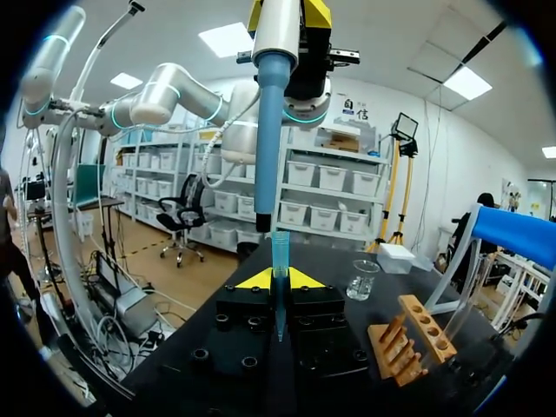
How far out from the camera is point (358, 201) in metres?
2.12

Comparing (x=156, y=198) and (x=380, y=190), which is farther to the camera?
(x=156, y=198)

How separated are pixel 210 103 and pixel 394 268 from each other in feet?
2.67

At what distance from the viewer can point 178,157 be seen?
2.12 meters

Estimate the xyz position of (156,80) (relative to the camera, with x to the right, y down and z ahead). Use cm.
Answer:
(-33.7, -33.1, 32.3)

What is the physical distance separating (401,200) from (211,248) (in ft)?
8.52

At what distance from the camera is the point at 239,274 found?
423mm

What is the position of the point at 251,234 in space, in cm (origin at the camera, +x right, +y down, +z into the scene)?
(-34.3, 36.2, 204.2)

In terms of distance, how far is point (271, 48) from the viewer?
2.46 inches

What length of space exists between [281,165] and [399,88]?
2146mm

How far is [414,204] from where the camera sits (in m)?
2.04

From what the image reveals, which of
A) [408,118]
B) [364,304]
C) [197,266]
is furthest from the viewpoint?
[197,266]

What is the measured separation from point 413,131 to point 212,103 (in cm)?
186.7

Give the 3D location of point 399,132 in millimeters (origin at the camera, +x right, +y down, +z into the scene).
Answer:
(1126, -677, 1403)

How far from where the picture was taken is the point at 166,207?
2.23m

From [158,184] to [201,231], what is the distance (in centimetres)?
102.3

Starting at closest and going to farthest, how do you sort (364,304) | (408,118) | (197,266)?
(364,304), (408,118), (197,266)

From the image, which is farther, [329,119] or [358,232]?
[329,119]

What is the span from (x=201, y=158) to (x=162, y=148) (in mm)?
1351

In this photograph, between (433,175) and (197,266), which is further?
(433,175)

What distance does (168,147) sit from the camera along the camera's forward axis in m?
2.56

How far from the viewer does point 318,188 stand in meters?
1.86

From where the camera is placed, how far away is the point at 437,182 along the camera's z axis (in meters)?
1.95
